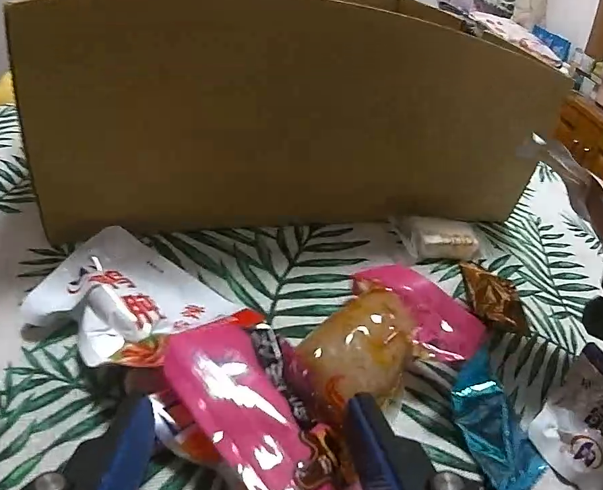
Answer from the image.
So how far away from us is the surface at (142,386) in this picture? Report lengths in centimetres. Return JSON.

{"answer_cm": 12.0}

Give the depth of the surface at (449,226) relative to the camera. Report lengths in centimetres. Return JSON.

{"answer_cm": 23.8}

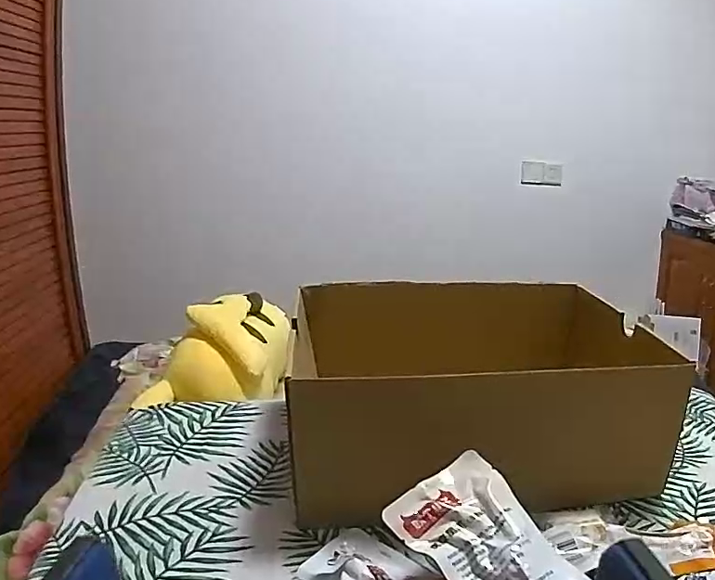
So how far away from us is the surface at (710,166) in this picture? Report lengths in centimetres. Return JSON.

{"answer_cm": 219.8}

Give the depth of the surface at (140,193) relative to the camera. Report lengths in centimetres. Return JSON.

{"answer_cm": 214.1}

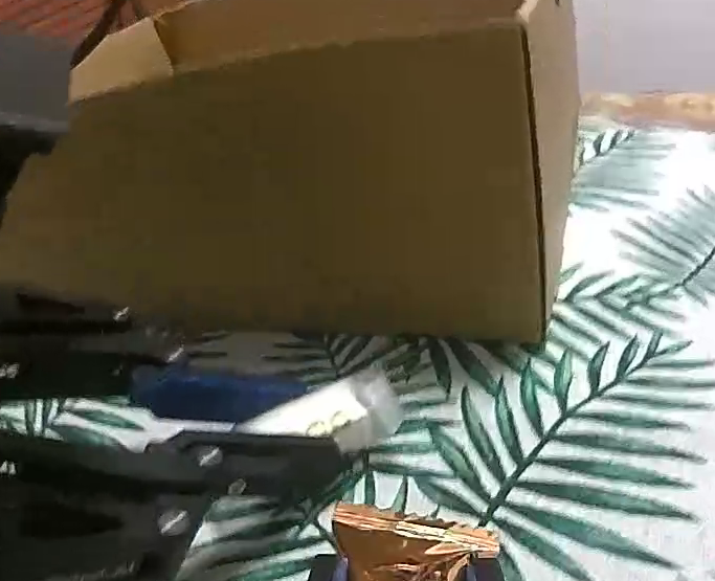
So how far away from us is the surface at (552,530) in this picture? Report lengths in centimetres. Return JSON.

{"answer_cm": 17.3}

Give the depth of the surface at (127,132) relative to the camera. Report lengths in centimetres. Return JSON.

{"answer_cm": 23.5}

